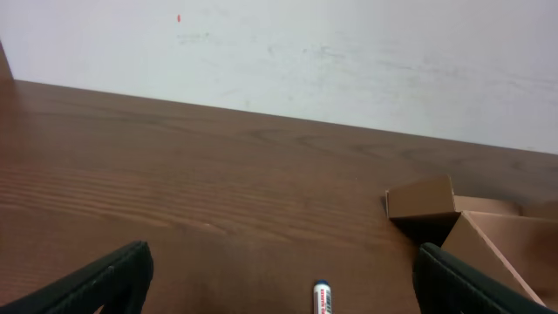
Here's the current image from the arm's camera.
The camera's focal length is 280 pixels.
**Does the camera see the spot at pixel (x=216, y=160) at a greater distance than the spot at pixel (x=72, y=95)?
1. Yes 2. No**
2

**What's the distance between the spot at pixel (x=214, y=160) and the spot at pixel (x=216, y=160), in inches?**
0.2 inches

**What's the distance between the spot at pixel (x=160, y=161) and the spot at pixel (x=361, y=24)?
1. 16.9 inches 2. 31.2 inches**
1

**ok so the spot at pixel (x=361, y=24) and the spot at pixel (x=160, y=161), which one is further away from the camera in this shot
1. the spot at pixel (x=361, y=24) 2. the spot at pixel (x=160, y=161)**
1

**Check which of the spot at pixel (x=276, y=99) and the spot at pixel (x=214, y=160) is farther from the camera.
1. the spot at pixel (x=276, y=99) 2. the spot at pixel (x=214, y=160)**
1

